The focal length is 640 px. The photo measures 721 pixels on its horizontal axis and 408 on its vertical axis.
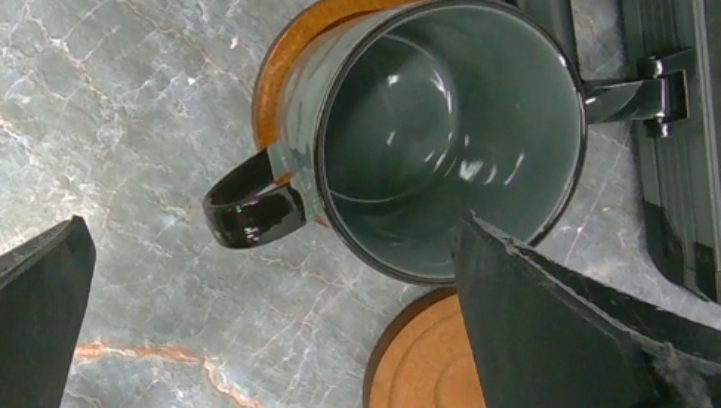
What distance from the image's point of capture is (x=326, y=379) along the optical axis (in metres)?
0.317

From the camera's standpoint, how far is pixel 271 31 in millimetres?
268

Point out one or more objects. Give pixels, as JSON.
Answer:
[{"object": "orange-brown coaster", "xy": [287, 58]}]

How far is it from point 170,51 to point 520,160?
145 millimetres

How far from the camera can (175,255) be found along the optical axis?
0.914ft

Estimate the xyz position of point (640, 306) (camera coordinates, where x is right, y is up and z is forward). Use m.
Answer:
(0.040, -0.015, 0.099)

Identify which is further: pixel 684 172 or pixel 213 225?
pixel 684 172

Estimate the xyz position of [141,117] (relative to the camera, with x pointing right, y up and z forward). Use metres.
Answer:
(-0.093, 0.037, 0.260)

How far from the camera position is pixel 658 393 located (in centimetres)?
7.7

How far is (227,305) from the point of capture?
0.957 feet

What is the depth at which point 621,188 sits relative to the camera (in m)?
0.342

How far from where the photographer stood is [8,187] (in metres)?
0.250

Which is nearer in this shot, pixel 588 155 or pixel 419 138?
pixel 419 138

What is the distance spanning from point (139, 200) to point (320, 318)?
0.102 metres

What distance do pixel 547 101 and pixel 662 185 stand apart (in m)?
0.131

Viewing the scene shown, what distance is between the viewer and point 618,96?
28.6 cm

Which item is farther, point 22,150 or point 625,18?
point 625,18

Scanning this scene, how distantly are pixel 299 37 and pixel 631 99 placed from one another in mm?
144
